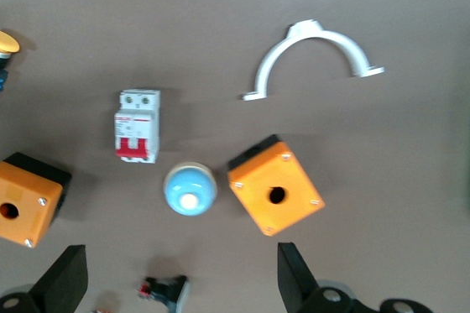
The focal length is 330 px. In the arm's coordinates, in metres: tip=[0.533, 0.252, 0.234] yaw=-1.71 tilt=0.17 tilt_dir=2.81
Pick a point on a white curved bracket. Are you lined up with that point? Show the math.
White curved bracket: at (305, 29)
Spot straight below the gripper: (198, 126)
Error right in the image ≈ 0.115 m
Error up in the image ≈ 0.110 m
Image right, in the arm's axes = (cos(yaw), sin(yaw)) = (cos(-1.71), sin(-1.71)) = (-0.139, -0.990)
Image up, in the arm's axes = (-sin(yaw), cos(yaw)) = (0.990, -0.139)
Move = error right × image right + error up × image up = 0.115 × (-0.139, -0.990) + 0.110 × (0.990, -0.139) = (0.093, -0.129) m
New position = tip + move = (0.533, 0.252) + (0.093, -0.129) = (0.626, 0.123) m
Length of the move = √(0.093² + (-0.129)²) = 0.159 m
Lined up (within 0.02 m)? 0.159 ≥ 0.02, so no
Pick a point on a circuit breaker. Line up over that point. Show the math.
Circuit breaker: at (137, 117)
Spot straight below the gripper: (198, 126)
Error right in the image ≈ -0.059 m
Error up in the image ≈ 0.027 m
Image right, in the arm's axes = (cos(yaw), sin(yaw)) = (cos(-1.71), sin(-1.71)) = (-0.139, -0.990)
Image up, in the arm's axes = (-sin(yaw), cos(yaw)) = (0.990, -0.139)
Move = error right × image right + error up × image up = -0.059 × (-0.139, -0.990) + 0.027 × (0.990, -0.139) = (0.035, 0.055) m
New position = tip + move = (0.533, 0.252) + (0.035, 0.055) = (0.568, 0.307) m
Length of the move = √(0.035² + 0.055²) = 0.065 m
Lined up to begin with (within 0.02 m)? 0.065 ≥ 0.02, so no
